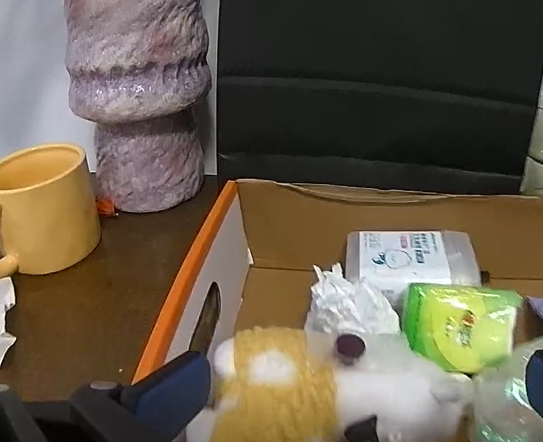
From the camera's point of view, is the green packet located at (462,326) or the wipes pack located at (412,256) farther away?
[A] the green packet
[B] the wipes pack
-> B
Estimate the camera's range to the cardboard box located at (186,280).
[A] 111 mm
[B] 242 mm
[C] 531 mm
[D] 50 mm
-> B
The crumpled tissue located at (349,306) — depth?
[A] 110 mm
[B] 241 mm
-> B
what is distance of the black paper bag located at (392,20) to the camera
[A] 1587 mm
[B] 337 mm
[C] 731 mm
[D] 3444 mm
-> B
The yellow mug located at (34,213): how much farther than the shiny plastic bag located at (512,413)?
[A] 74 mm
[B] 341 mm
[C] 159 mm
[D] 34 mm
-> C
